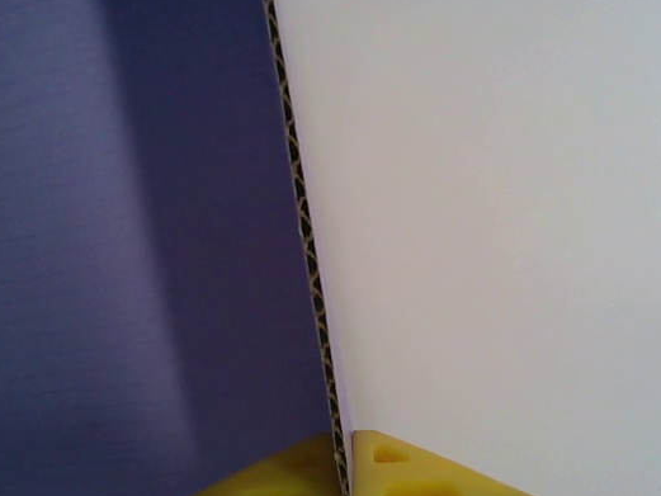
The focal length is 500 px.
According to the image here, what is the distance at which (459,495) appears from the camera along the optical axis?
6.7cm

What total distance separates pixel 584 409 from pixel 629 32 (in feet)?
0.971

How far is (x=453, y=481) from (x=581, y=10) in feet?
1.238

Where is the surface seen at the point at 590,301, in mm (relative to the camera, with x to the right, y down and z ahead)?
(213, 44, 401)

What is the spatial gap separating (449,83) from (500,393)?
267mm

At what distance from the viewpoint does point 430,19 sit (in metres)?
0.377

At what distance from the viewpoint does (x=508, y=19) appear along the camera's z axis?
36.2 cm

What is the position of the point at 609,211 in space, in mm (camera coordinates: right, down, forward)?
(218, -29, 386)

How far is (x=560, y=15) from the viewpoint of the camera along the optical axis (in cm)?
35.3

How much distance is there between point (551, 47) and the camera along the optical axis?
1.189ft

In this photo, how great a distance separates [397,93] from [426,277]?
15.6 cm

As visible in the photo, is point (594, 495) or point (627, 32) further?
point (594, 495)

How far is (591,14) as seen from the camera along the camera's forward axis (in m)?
0.348

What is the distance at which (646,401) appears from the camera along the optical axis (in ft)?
1.317

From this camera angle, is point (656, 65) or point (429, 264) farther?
point (429, 264)

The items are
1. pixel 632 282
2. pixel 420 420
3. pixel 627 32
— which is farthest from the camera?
pixel 420 420

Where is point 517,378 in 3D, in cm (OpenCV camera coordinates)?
(16.3, 11.4, 42.6)

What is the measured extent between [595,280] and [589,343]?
2.09 inches

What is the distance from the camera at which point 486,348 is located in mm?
429

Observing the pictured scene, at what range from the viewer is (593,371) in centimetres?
40.9

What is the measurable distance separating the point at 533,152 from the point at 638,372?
201 millimetres

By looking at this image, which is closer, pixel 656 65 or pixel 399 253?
pixel 656 65

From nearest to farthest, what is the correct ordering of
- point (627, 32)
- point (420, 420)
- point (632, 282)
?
point (627, 32) < point (632, 282) < point (420, 420)
